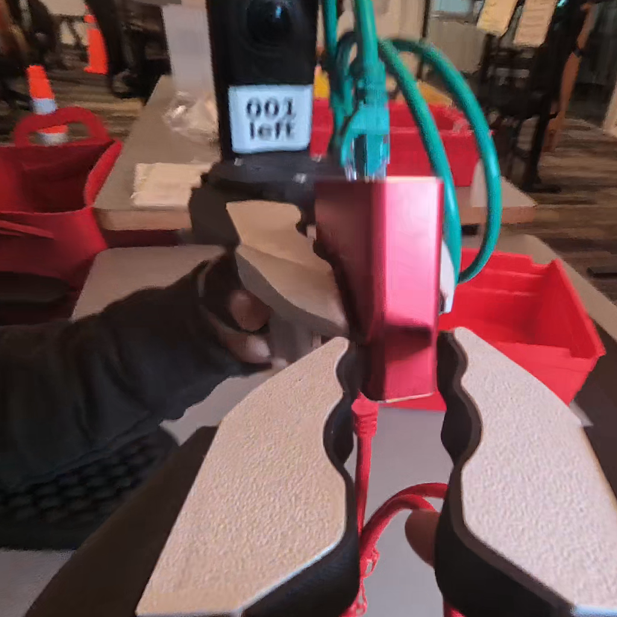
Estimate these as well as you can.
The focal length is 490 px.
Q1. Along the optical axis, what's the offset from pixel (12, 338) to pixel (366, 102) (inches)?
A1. -9.6 in

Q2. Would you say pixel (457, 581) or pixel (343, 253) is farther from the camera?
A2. pixel (343, 253)

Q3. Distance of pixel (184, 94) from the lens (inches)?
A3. 52.8 in

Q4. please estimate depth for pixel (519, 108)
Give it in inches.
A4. 135.8 in

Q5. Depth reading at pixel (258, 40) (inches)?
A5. 9.1 in

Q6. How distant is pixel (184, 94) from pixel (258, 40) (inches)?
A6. 47.4 in

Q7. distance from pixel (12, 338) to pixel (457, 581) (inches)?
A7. 15.4 in

